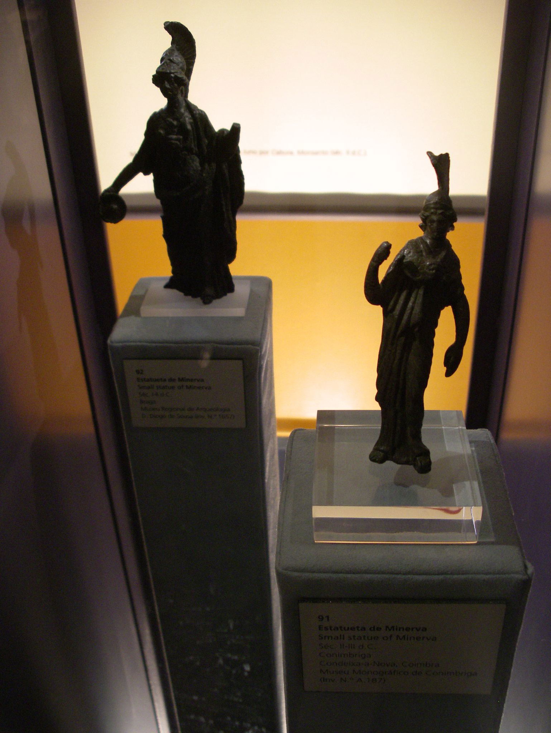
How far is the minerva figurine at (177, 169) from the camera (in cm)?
62.3
